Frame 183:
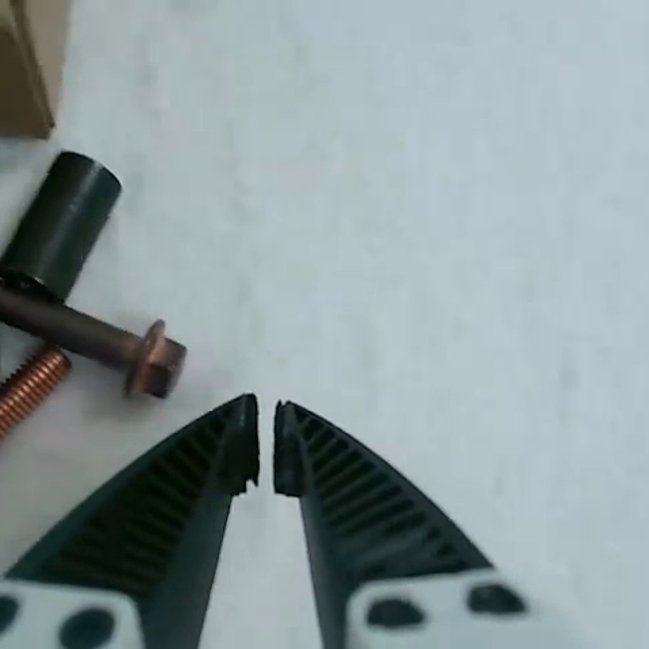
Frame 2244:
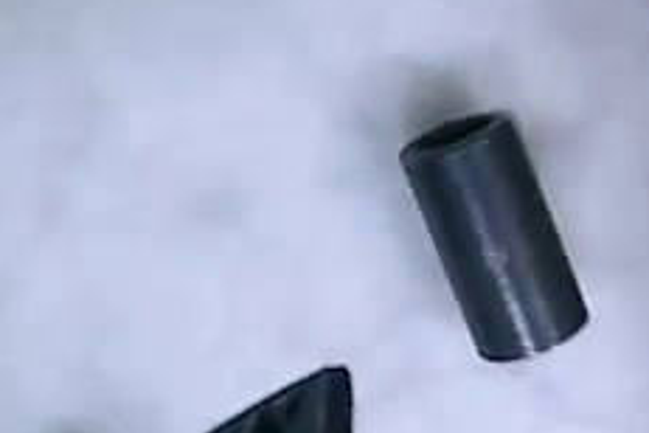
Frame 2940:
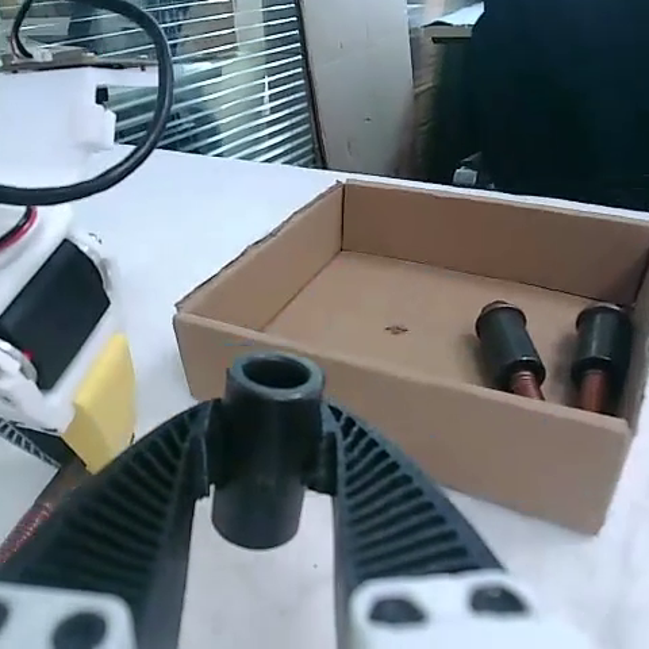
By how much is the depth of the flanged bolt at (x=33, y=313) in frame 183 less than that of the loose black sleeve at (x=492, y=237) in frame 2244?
3.9cm
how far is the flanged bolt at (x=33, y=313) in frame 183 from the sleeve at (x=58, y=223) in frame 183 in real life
2.1cm
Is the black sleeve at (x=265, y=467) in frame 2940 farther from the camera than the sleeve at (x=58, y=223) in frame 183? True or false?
false
